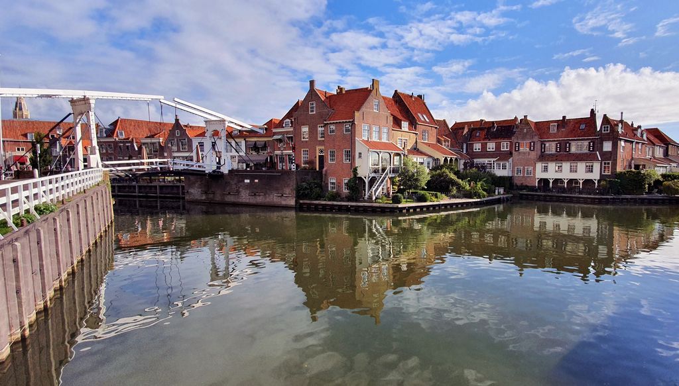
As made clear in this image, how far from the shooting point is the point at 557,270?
1830 centimetres

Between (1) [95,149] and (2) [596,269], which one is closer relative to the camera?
(2) [596,269]

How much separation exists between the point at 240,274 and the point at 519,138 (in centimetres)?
5091

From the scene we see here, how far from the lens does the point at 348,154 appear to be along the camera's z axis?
42031mm

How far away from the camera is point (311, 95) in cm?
4472

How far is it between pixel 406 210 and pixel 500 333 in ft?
86.3

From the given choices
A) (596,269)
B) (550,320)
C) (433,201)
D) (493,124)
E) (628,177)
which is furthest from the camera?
(493,124)

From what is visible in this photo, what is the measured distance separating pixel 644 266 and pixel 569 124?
139 feet

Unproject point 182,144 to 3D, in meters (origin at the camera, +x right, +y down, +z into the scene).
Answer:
(-25.95, -8.08, 63.47)

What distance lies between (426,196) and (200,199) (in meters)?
29.2

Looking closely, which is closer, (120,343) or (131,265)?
(120,343)

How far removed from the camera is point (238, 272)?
59.4 feet

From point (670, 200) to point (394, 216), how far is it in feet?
117

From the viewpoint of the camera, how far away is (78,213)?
18938 mm

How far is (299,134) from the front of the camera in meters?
46.2

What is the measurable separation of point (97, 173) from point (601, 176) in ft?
189

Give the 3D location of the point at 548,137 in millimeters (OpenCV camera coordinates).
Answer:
(30232, -8075, 55844)

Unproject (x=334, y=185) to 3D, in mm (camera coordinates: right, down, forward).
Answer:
(-563, -825, 43594)

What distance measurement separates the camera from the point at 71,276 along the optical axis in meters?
16.6

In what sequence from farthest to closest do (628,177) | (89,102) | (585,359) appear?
(628,177) > (89,102) > (585,359)

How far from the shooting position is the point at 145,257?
69.3 ft

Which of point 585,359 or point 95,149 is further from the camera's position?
point 95,149

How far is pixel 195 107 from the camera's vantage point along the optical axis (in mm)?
43531
